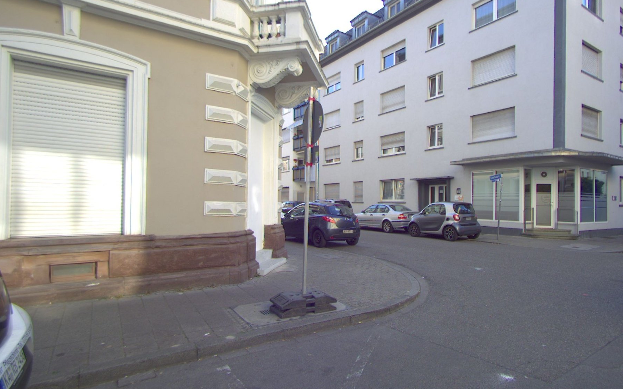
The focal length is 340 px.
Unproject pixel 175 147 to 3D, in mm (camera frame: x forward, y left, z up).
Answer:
(5762, 2276, 758)

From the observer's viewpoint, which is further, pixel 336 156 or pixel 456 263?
pixel 336 156

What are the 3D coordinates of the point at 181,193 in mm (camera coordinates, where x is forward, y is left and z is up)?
(5812, 2188, 22)

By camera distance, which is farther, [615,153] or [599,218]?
[615,153]

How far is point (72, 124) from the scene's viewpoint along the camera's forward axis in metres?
5.24

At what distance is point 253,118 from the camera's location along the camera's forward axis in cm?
781

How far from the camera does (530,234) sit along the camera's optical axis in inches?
579

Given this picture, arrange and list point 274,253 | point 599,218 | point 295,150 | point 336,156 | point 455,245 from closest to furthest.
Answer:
point 274,253
point 455,245
point 599,218
point 336,156
point 295,150

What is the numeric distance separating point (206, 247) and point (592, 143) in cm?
1808

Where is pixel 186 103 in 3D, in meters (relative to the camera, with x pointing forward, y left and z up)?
(5.85, 2.11, 1.48)

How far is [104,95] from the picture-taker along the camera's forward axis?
18.0ft

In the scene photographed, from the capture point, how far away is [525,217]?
15.5 metres

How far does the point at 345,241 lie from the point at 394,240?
6.08 feet

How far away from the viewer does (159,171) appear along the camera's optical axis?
5.62m

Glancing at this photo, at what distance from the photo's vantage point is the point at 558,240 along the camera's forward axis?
13.1m

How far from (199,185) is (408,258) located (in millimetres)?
5898

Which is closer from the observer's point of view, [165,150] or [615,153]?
[165,150]

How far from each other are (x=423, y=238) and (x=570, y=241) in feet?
18.4

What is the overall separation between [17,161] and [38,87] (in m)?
1.07

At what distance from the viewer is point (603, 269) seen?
7.48 meters

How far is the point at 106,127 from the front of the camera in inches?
216

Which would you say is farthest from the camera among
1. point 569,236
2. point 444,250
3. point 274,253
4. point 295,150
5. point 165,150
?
point 295,150

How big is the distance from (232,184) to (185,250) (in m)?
1.41
